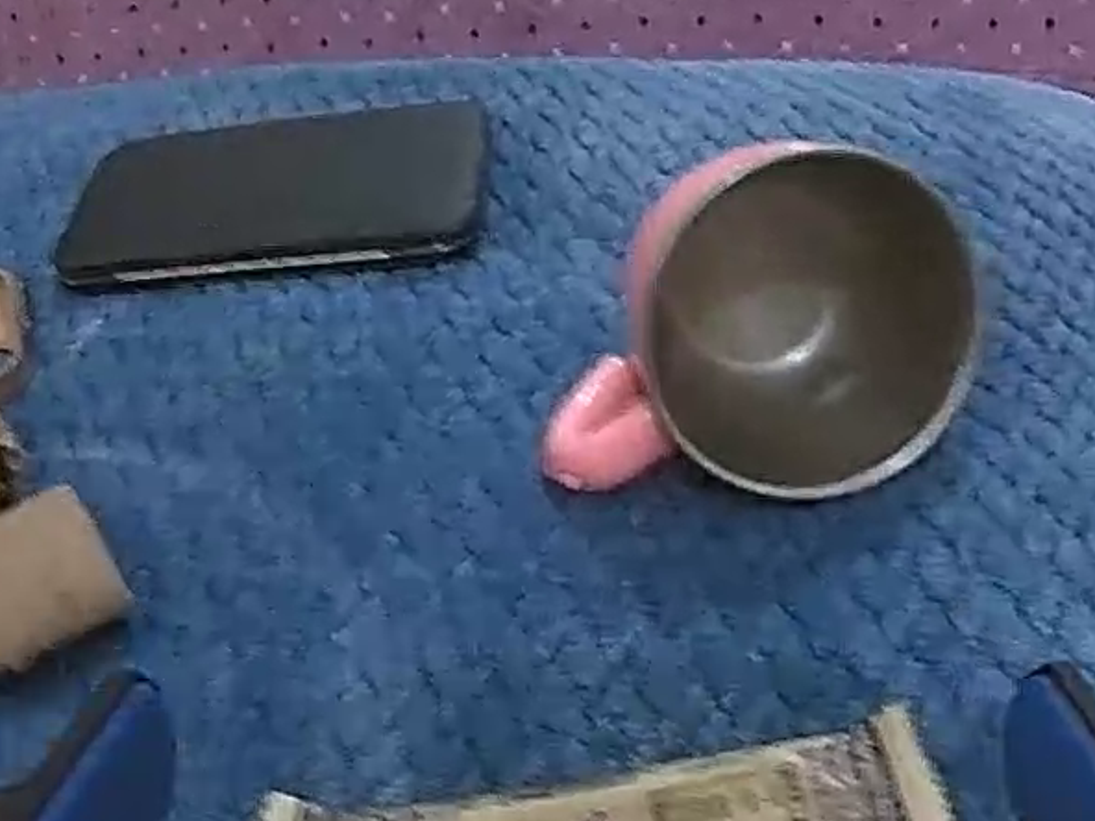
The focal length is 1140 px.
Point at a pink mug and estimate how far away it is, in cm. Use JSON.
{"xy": [799, 287], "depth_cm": 27.0}
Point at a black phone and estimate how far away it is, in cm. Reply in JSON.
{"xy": [369, 187], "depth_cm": 37.0}
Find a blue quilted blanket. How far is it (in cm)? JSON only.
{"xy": [306, 463], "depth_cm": 28.5}
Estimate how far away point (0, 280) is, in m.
0.365
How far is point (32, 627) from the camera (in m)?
0.219
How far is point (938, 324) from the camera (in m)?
0.252
